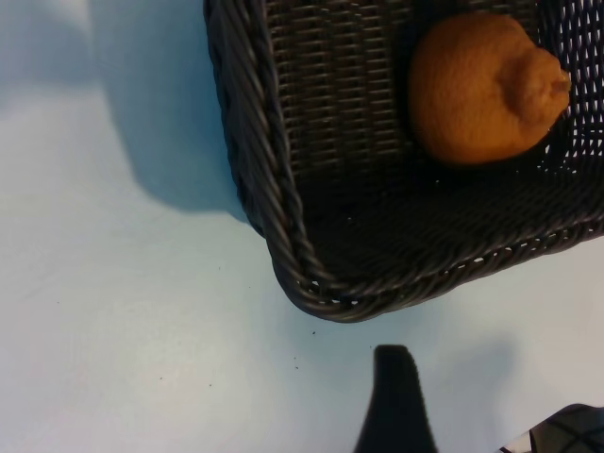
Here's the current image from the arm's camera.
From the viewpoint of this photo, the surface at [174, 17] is 23.5 cm away.
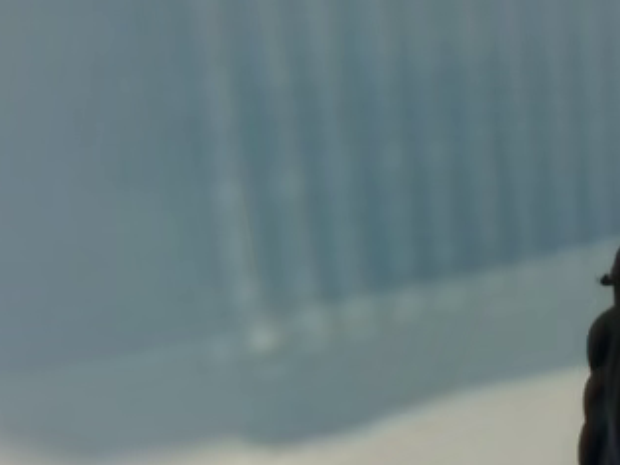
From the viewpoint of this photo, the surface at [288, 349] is 25.5 cm away.
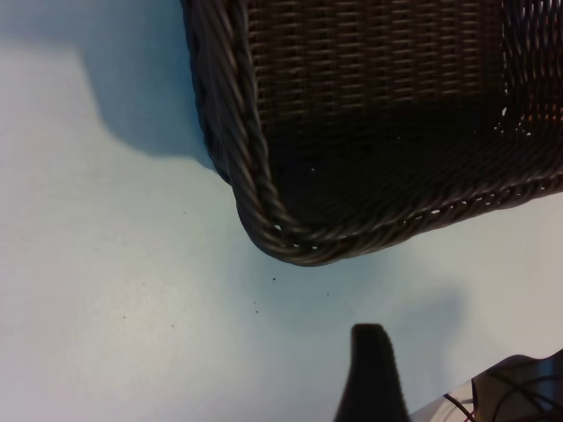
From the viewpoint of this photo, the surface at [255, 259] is 28.3 cm away.
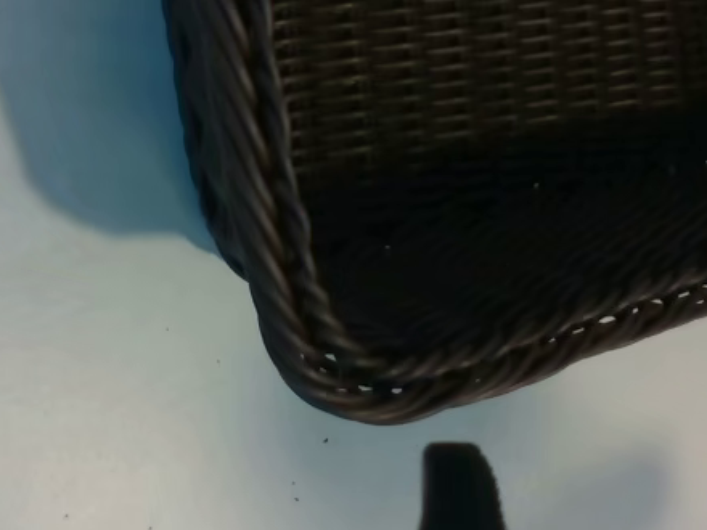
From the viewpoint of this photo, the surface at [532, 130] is 30.4 cm away.
